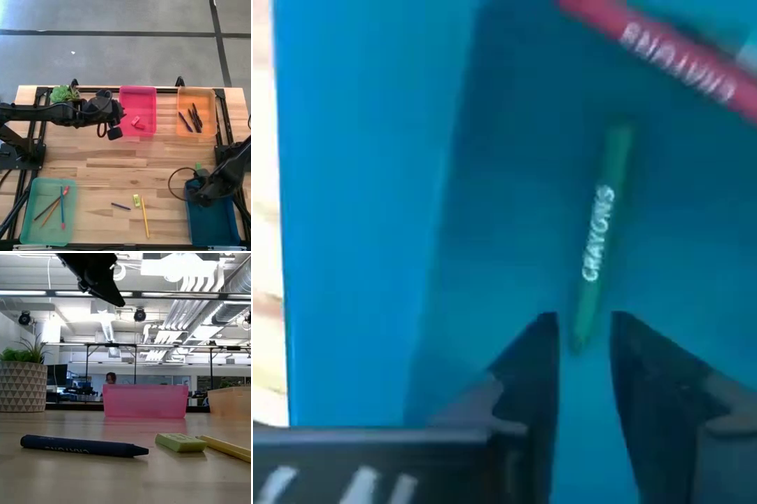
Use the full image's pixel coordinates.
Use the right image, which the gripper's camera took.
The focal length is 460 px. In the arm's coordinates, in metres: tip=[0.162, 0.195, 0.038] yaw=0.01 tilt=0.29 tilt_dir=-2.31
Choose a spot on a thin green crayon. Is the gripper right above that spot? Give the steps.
Thin green crayon: at (596, 240)
Spot straight below the gripper: (607, 235)
Offset right in the image ≈ -0.003 m
Offset up in the image ≈ -0.002 m
Image right, in the arm's axes = (cos(yaw), sin(yaw)) = (cos(0.01), sin(0.01)) = (1.000, 0.010)
Image up, in the arm's axes = (-sin(yaw), cos(yaw)) = (-0.010, 1.000)
Move = offset right * image right + offset up * image up = -0.003 * (1.000, 0.010) + (-0.002) * (-0.010, 1.000) = (-0.003, -0.002) m
New position = tip + move = (0.162, 0.195) + (-0.003, -0.002) = (0.159, 0.193) m
Distance to move = sqrt((-0.003)^2 + (-0.002)^2) = 0.004 m
Lined up (within 0.02 m)? 0.004 < 0.02, so yes
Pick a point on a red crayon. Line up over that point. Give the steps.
Red crayon: at (721, 86)
Spot straight below the gripper: (607, 235)
Offset right in the image ≈ 0.025 m
Offset up in the image ≈ 0.048 m
Image right, in the arm's axes = (cos(yaw), sin(yaw)) = (cos(0.01), sin(0.01)) = (1.000, 0.010)
Image up, in the arm's axes = (-sin(yaw), cos(yaw)) = (-0.010, 1.000)
Move = offset right * image right + offset up * image up = 0.025 * (1.000, 0.010) + 0.048 * (-0.010, 1.000) = (0.025, 0.048) m
New position = tip + move = (0.162, 0.195) + (0.025, 0.048) = (0.187, 0.243) m
Distance to move = sqrt(0.025^2 + 0.048^2) = 0.054 m
Already lined up (within 0.02 m)? 0.054 >= 0.02, so no
